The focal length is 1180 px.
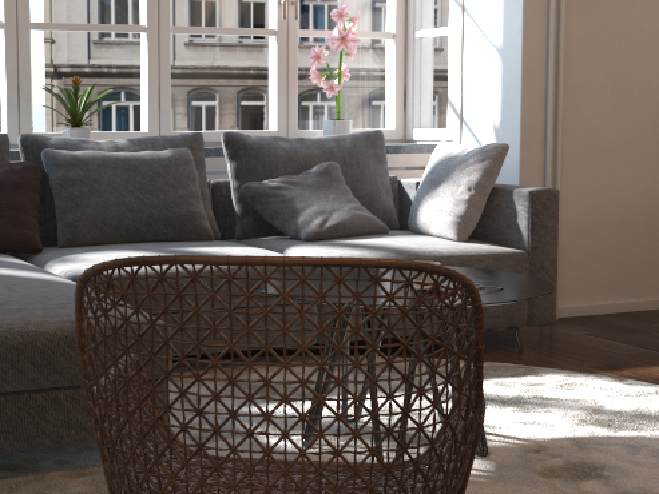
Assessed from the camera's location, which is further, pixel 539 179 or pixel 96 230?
pixel 539 179

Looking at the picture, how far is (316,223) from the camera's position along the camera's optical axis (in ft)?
16.0

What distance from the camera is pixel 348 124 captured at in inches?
232

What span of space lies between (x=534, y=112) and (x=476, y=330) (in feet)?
12.3

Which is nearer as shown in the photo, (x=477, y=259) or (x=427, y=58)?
(x=477, y=259)

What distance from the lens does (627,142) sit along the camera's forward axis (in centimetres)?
580

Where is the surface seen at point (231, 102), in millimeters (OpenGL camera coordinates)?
(-4525, 6715, -54558)

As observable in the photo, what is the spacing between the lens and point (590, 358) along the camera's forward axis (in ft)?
15.5

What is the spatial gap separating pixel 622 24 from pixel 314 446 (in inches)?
125

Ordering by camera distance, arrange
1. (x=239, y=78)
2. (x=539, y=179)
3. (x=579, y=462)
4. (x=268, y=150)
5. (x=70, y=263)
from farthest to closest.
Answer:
(x=239, y=78) → (x=539, y=179) → (x=268, y=150) → (x=70, y=263) → (x=579, y=462)

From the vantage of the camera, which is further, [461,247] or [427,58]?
[427,58]

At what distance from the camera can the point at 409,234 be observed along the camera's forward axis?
5.13 m

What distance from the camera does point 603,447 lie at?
3.40 meters

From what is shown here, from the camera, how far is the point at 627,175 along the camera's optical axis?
5.82 meters

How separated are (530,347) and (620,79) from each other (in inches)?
60.9

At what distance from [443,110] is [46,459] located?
161ft

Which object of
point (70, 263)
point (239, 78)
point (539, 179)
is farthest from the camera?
point (239, 78)

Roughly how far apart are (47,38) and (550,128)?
51556mm

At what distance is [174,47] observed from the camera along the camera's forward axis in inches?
2142

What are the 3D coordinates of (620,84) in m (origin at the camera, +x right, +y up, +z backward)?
(1.36, 0.76, -5.74)

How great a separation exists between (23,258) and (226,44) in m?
50.9

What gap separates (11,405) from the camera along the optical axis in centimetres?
289

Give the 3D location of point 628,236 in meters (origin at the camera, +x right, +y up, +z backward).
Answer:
(1.42, 0.05, -5.86)
